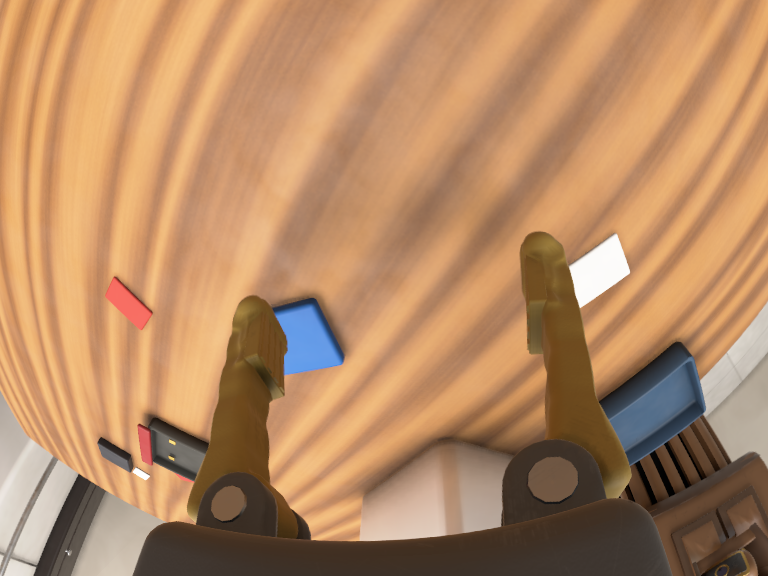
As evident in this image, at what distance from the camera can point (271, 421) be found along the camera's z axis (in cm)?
26.6

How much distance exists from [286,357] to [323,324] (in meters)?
0.038

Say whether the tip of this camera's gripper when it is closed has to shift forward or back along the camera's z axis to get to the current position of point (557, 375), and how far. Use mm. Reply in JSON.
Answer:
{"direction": "back", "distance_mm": 67}

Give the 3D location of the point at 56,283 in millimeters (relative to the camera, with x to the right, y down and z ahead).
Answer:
(-282, -4, 198)

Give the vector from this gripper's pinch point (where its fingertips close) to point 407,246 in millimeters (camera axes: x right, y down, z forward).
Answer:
(8, -24, 42)

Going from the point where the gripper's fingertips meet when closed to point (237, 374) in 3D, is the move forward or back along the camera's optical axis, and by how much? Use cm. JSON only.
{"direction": "back", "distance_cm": 3.6}

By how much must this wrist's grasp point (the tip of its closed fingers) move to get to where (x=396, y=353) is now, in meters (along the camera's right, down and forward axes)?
(0.004, 0.040, 0.082)

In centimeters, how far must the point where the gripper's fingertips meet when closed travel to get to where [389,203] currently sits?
5.3

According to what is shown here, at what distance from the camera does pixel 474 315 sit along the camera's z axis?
0.657ft

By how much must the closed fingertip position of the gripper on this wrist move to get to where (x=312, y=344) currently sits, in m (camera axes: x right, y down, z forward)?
(-0.047, 0.032, 0.067)

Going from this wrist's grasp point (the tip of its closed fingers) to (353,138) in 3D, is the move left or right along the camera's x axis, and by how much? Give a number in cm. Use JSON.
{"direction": "left", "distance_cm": 1.8}

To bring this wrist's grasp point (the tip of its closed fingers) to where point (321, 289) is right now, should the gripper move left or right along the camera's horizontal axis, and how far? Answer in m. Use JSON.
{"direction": "left", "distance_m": 0.040}

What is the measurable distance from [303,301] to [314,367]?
0.158 feet

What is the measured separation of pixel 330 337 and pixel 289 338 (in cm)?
2.5

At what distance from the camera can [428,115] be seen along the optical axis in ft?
0.466

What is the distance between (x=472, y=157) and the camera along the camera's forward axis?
152mm

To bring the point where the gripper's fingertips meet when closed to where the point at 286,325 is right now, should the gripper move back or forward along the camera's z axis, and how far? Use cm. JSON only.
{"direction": "forward", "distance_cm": 6.0}

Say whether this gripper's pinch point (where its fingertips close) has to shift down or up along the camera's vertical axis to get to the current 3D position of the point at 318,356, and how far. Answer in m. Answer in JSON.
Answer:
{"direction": "down", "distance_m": 0.041}

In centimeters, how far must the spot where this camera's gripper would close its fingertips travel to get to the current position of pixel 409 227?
5.0

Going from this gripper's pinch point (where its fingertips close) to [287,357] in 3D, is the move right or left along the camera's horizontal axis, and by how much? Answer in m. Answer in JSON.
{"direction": "left", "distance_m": 0.066}
